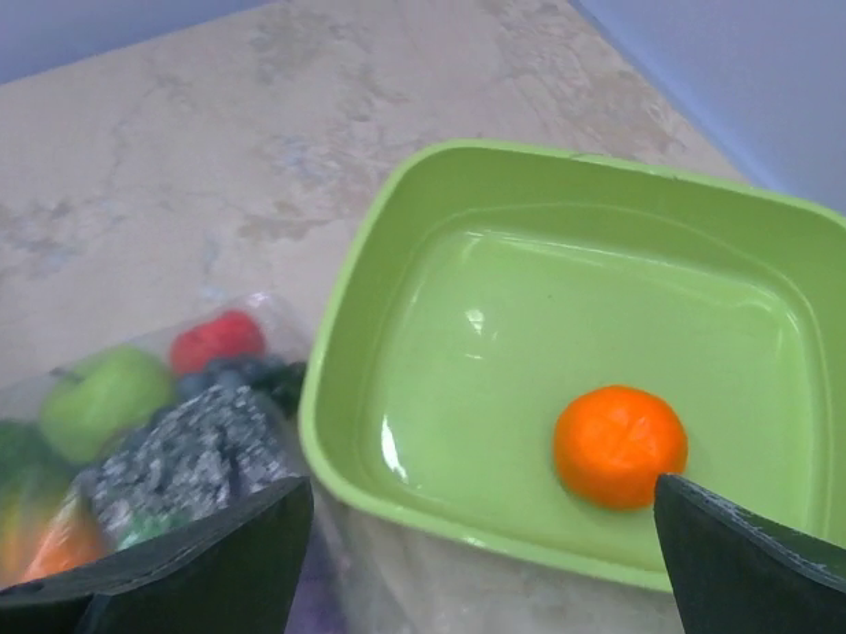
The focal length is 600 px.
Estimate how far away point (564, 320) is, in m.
0.458
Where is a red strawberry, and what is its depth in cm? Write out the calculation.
Pixel: (226, 336)
Endpoints: (170, 352), (258, 328)
Apparent size = sqrt((258 - 170)**2 + (352 - 328)**2) = 91 px
Actual size ~ 5.4 cm
Distance from the camera = focal length * actual size / apparent size = 600 * 5.4 / 91 = 35.6 cm
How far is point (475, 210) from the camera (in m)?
0.479
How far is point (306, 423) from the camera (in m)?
0.333
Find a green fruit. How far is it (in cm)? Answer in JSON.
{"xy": [102, 401], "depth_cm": 34.3}
